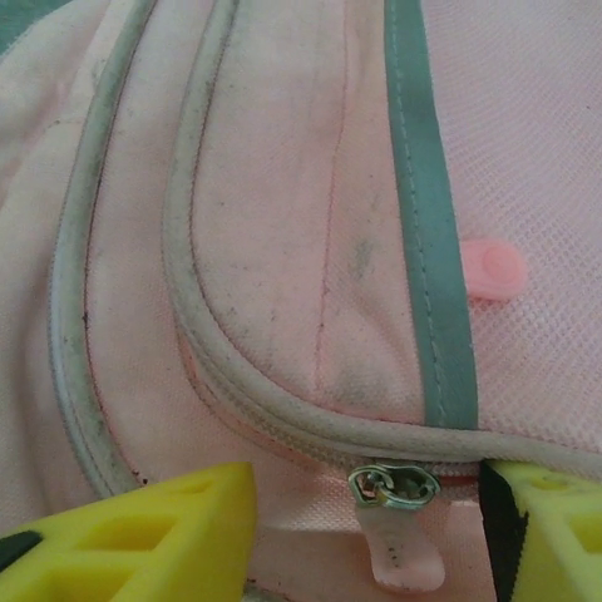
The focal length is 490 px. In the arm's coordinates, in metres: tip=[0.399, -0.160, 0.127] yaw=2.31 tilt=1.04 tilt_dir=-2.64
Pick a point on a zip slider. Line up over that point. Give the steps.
Zip slider: pixel (389, 494)
Going straight down, the gripper lands at: (368, 484)
Gap right in the image ≈ 0.003 m
Gap up in the image ≈ -0.001 m
Image right, in the arm's axes = (cos(yaw), sin(yaw)) = (cos(2.31), sin(2.31)) = (-0.674, 0.739)
Image up, in the arm's axes = (-sin(yaw), cos(yaw)) = (-0.739, -0.674)
Move = gap right · image right + gap up · image up = 0.003 · (-0.674, 0.739) + (-0.001) · (-0.739, -0.674) = (-0.001, 0.003) m
New position = tip + move = (0.399, -0.160) + (-0.001, 0.003) = (0.398, -0.157) m
Distance to move = √((-0.001)² + 0.003²) = 0.003 m
Lined up to begin with (within 0.02 m)? 0.003 < 0.02, so yes
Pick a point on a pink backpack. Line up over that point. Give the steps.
Pink backpack: pixel (356, 360)
Going straight down, the gripper lands at: (368, 484)
Gap right in the image ≈ -0.008 m
Gap up in the image ≈ 0.019 m
Image right, in the arm's axes = (cos(yaw), sin(yaw)) = (cos(2.31), sin(2.31)) = (-0.674, 0.739)
Image up, in the arm's axes = (-sin(yaw), cos(yaw)) = (-0.739, -0.674)
Move = gap right · image right + gap up · image up = -0.008 · (-0.674, 0.739) + 0.019 · (-0.739, -0.674) = (-0.009, -0.019) m
New position = tip + move = (0.399, -0.160) + (-0.009, -0.019) = (0.390, -0.179) m
Distance to move = √((-0.009)² + (-0.019)²) = 0.021 m
Lined up to begin with (within 0.02 m)? 0.021 ≥ 0.02, so no
